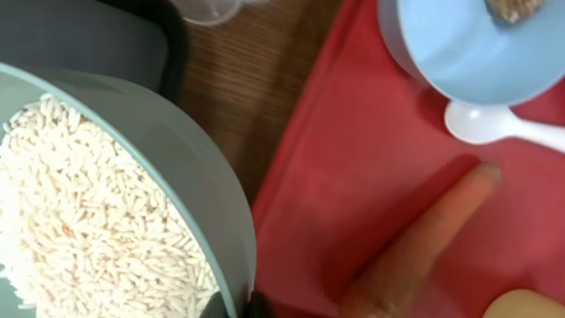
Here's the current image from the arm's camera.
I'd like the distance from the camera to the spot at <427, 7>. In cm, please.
Roughly 25.6cm.
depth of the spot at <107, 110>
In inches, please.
3.4in from the camera.
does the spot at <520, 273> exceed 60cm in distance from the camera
no
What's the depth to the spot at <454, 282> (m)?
It's roughly 0.317m from the lens.
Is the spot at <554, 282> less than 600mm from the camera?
yes
